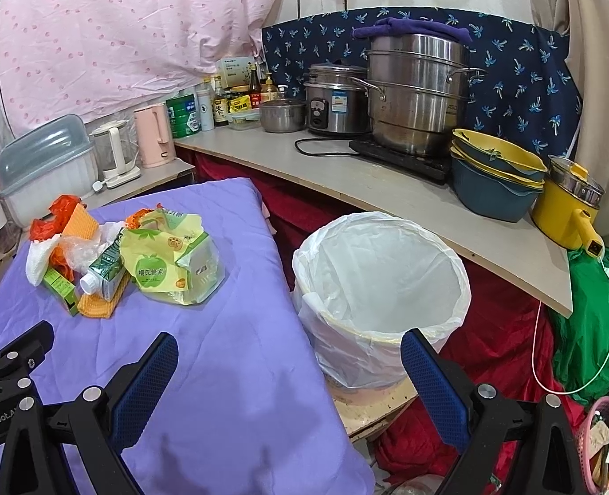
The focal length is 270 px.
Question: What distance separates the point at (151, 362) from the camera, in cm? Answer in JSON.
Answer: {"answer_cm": 8.1}

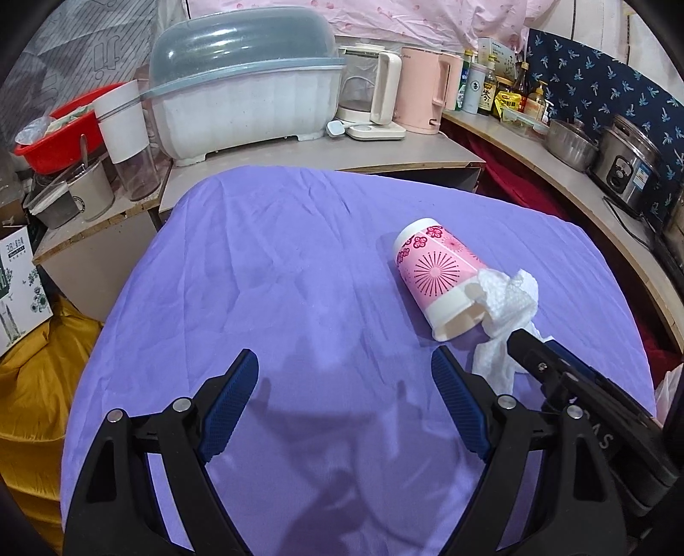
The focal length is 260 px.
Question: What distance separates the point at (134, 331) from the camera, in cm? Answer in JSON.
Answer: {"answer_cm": 16.7}

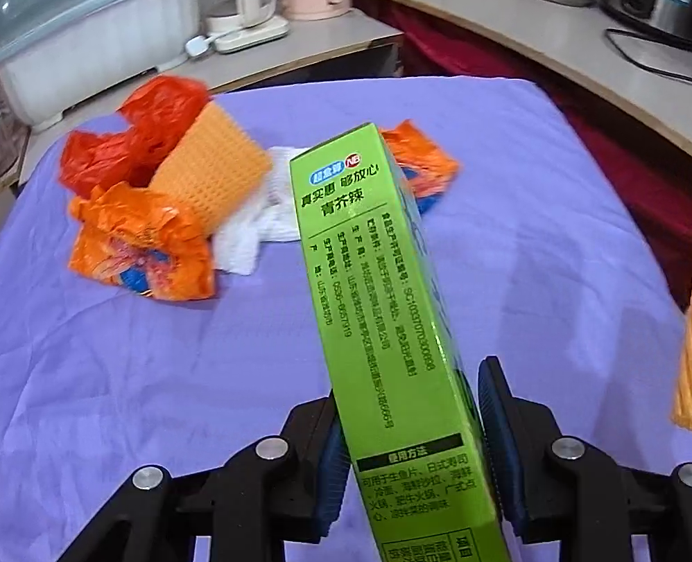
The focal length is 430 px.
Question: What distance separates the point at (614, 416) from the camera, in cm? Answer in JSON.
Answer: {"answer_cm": 22.8}

